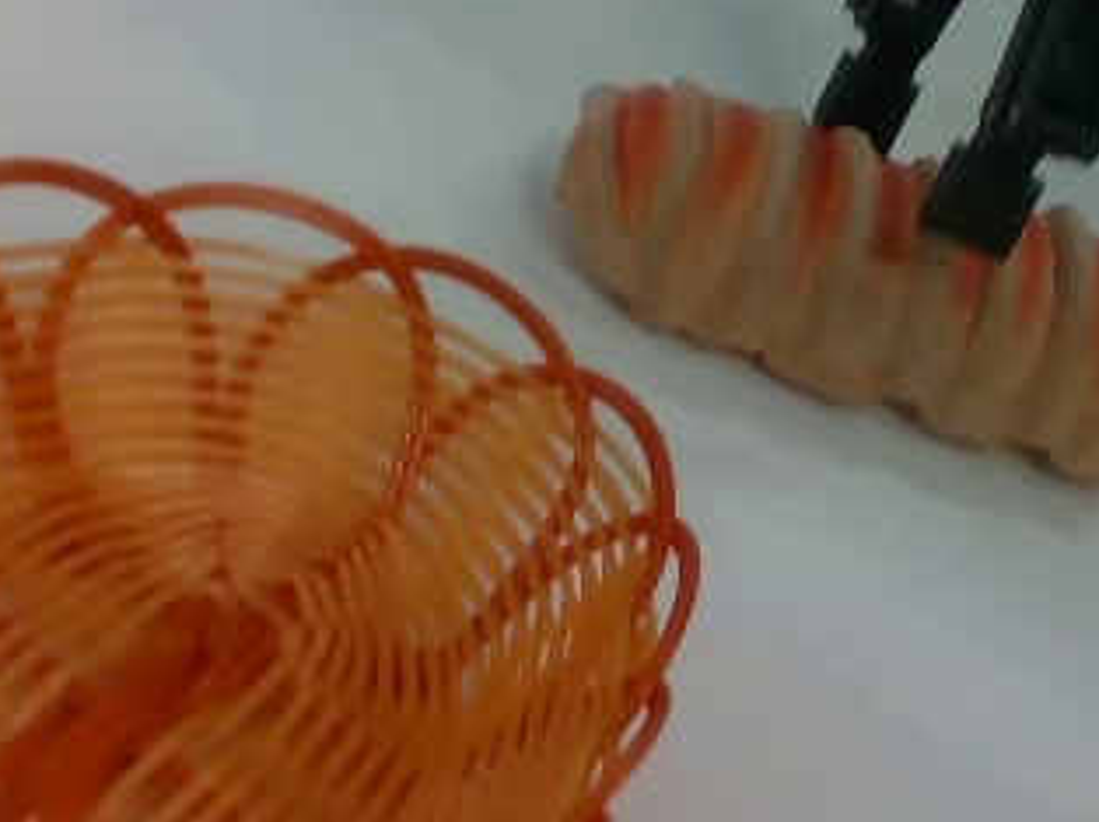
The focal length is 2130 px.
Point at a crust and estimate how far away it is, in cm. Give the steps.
Location: (883, 281)
Edge pixels: (844, 403), (930, 163)
Apparent size = √((930 - 844)² + (403 - 163)²) = 255 px
Real size ≈ 5.0 cm
Depth = focal length × real size / apparent size = 2130 × 5.0 / 255 = 41.8 cm
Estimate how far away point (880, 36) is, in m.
0.44
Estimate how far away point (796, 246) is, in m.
0.39
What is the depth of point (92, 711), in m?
0.27
